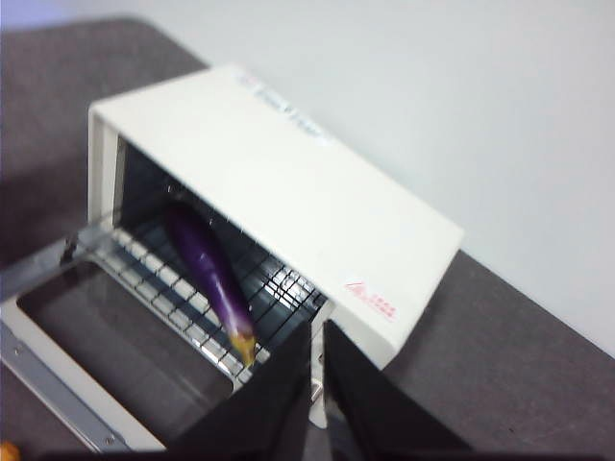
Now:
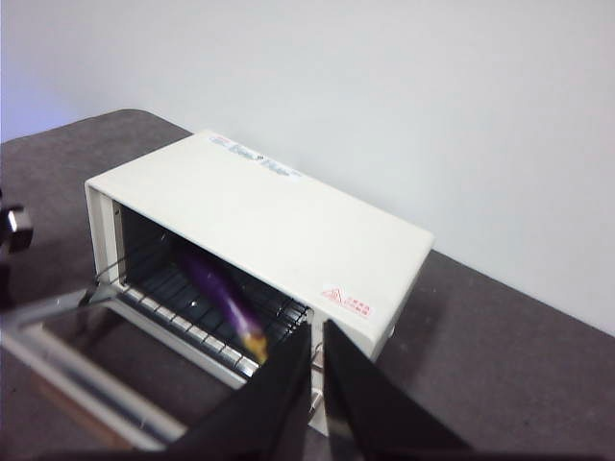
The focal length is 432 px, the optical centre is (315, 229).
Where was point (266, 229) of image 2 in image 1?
[291, 199]
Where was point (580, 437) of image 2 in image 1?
[560, 450]
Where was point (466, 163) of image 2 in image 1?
[498, 151]
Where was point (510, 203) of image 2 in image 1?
[534, 201]
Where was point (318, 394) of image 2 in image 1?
[318, 386]
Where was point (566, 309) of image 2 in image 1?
[561, 316]
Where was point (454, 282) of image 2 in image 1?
[456, 272]
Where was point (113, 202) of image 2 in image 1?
[119, 137]
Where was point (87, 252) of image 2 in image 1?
[74, 181]
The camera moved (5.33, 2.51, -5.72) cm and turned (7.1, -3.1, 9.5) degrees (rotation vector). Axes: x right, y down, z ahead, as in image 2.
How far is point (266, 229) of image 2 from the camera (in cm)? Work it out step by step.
In image 1: (291, 199)
Lens distortion: small
Corrected for the turn = (291, 199) rotated by (-7.1, 3.1, -9.5) degrees = (314, 255)
Disparity in x = 314 − 266 = 48 px
Pixels from centre = 314 − 315 = -1 px
Depth = (focal length × move right − pixels from centre × move ahead) ÷ disparity = (432 × 5.33 − (-1) × (-5.72)) ÷ 48 = (2302.56 − 5.72) ÷ 48 = 2296.84 ÷ 48 = 47.9 cm
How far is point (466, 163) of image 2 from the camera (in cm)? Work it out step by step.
In image 1: (498, 151)
Lens distortion: small
Corrected for the turn = (498, 151) rotated by (-7.1, 3.1, -9.5) degrees = (511, 173)
Disparity in x = 511 − 466 = 45 px
Pixels from centre = 511 − 315 = 196 px
Depth = (focal length × move right − pixels from centre × move ahead) ÷ disparity = (432 × 5.33 − 196 × (-5.72)) ÷ 45 = (2302.56 − (-1121.12)) ÷ 45 = 3423.68 ÷ 45 = 76.1 cm
